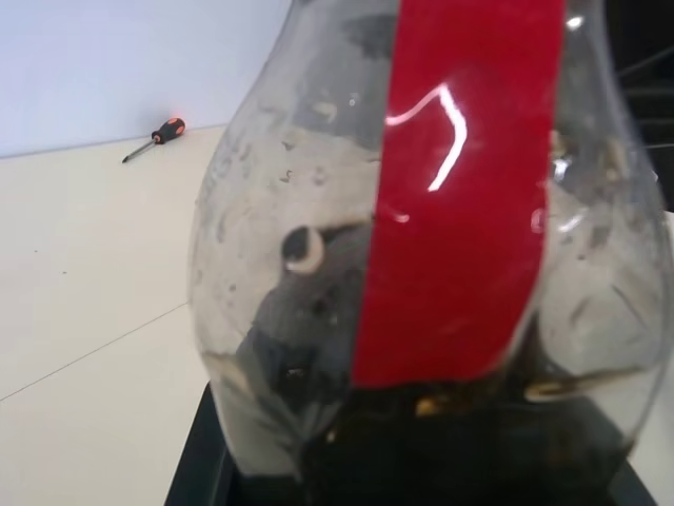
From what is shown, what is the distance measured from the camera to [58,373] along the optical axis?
238 millimetres

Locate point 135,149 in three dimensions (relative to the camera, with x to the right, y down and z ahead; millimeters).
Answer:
(-294, -154, 598)

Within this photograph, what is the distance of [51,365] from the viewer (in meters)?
0.244

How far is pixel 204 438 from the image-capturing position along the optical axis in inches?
2.56

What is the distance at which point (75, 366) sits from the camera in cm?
24.4

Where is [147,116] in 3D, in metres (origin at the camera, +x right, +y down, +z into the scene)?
(-0.303, -0.222, 0.656)

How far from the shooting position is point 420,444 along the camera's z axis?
0.178ft

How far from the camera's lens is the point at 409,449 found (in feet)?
0.177

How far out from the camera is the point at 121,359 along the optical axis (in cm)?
25.4

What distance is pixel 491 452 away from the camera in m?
0.055

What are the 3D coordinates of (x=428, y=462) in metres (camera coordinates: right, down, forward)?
(0.011, 0.027, 0.053)

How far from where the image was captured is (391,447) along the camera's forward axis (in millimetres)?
55
